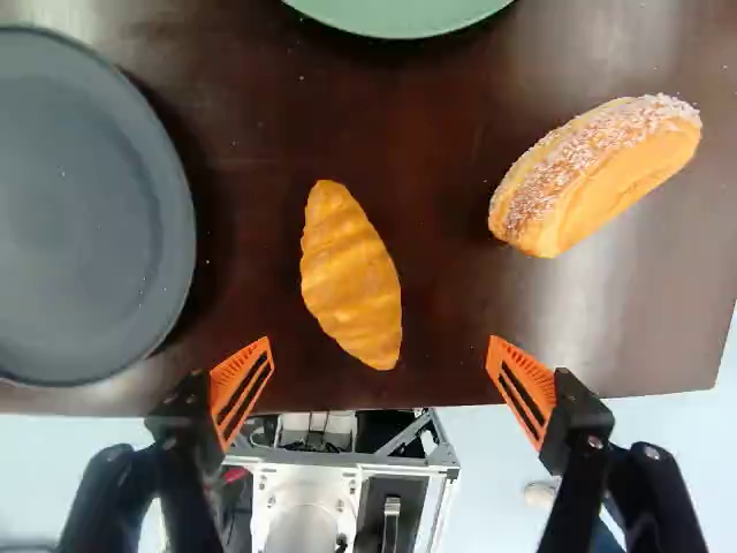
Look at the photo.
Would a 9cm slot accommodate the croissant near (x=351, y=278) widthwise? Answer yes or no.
Yes.

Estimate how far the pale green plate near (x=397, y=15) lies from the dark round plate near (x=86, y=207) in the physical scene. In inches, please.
10.0in.

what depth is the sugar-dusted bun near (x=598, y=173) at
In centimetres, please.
15.6cm.

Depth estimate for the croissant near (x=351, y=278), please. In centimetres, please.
17.4cm.

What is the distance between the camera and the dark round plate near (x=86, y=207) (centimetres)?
19.3cm.

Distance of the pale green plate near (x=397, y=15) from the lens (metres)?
0.175m.

